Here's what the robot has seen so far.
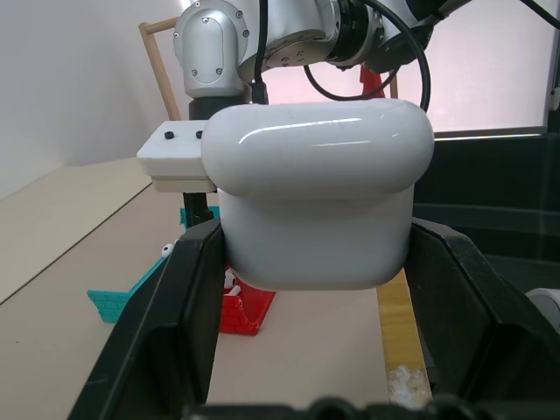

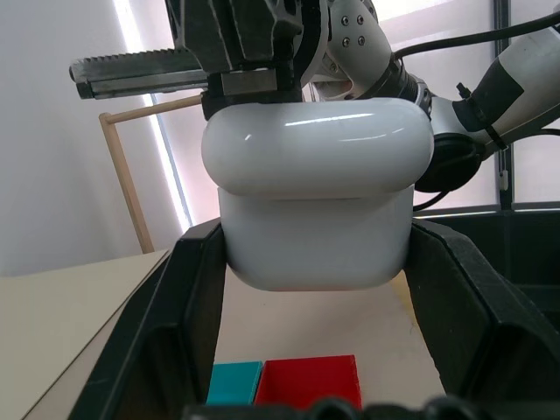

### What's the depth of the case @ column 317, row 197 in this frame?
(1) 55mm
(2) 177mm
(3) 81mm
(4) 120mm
3

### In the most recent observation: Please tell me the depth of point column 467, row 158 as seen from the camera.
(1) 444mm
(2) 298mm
2

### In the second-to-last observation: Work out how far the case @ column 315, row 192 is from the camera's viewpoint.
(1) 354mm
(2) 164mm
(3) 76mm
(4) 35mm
3

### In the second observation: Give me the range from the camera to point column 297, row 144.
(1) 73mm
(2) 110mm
1

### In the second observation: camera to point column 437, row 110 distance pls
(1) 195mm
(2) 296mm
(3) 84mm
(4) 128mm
2

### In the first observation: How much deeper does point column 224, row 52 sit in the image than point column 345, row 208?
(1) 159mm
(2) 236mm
1

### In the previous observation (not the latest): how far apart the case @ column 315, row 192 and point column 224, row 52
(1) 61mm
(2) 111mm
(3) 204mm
3

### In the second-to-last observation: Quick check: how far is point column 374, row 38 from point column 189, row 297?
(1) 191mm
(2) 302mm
2

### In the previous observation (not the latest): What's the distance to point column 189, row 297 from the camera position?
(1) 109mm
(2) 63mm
2

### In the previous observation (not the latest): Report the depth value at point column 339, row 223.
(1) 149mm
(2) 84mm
2

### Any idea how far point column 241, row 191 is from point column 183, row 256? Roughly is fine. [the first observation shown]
19mm

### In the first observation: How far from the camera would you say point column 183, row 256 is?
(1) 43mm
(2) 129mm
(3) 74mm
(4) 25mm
3

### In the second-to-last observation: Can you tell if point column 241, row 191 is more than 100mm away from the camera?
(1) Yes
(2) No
2

